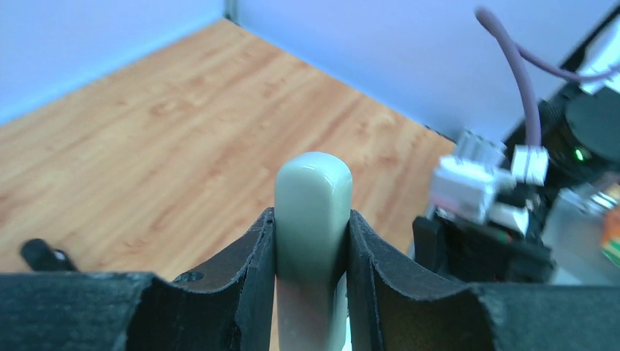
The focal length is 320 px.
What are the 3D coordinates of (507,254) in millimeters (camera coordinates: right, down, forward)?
(134, 54, 220)

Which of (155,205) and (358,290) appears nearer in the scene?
(358,290)

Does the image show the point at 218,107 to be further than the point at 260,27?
No

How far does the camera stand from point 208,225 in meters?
0.510

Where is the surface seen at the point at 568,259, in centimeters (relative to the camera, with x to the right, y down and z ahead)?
(48.8, 15.7, 60.3)

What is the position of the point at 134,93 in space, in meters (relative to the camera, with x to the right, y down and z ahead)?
(-0.375, -0.176, 0.648)

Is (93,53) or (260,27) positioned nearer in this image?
(93,53)

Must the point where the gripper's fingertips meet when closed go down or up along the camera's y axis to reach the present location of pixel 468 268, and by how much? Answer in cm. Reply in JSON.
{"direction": "down", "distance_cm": 5.6}

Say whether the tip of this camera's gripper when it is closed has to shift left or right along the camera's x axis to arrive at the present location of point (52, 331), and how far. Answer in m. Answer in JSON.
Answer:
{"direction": "left", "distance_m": 0.024}

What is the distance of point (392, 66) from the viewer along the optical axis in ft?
2.547

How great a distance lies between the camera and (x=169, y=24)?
2.504 feet

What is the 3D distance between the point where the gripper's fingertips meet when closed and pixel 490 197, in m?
0.121

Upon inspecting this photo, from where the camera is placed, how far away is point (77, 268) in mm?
435

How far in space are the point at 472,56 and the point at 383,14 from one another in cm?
21.5

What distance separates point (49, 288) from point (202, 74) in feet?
2.516

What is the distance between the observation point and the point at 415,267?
8.4cm

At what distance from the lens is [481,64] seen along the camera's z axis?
26.34 inches

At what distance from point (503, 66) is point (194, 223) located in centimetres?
67.3

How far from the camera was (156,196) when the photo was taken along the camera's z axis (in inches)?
20.57

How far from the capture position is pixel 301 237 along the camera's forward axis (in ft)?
0.407

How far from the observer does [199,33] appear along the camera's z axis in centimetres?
81.4

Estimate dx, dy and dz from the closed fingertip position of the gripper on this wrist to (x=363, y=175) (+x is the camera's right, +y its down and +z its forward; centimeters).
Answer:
(9.6, -2.3, 48.5)

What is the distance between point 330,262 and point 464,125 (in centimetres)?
76.6

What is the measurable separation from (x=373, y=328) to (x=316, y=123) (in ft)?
2.100

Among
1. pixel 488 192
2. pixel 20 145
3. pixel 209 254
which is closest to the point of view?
pixel 488 192

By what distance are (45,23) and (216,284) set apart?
720 mm

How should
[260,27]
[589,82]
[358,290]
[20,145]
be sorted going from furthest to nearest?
1. [260,27]
2. [20,145]
3. [589,82]
4. [358,290]
